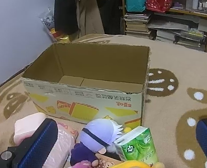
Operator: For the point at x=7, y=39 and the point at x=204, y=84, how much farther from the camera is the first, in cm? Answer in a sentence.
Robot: Subtracting the depth of the point at x=204, y=84 from that of the point at x=7, y=39 gives 70.7 centimeters.
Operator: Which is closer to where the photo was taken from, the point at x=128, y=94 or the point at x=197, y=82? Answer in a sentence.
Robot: Out of the point at x=128, y=94 and the point at x=197, y=82, closest to the camera is the point at x=128, y=94.
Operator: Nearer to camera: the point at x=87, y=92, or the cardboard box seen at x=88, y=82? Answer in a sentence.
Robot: For the point at x=87, y=92 versus the cardboard box seen at x=88, y=82, closer to the camera is the point at x=87, y=92.
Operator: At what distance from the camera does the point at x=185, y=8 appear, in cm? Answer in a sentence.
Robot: The photo places the point at x=185, y=8 at a depth of 101.7 centimeters.
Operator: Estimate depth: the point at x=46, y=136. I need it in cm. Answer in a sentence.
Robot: The point at x=46, y=136 lies at roughly 9.6 centimeters from the camera.
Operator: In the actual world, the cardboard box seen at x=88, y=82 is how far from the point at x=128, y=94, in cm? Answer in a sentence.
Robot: The vector from the cardboard box seen at x=88, y=82 to the point at x=128, y=94 has a length of 21.3 centimeters.
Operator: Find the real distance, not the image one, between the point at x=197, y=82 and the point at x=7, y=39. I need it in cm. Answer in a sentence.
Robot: From the point at x=197, y=82 to the point at x=7, y=39 it is 126.4 centimeters.
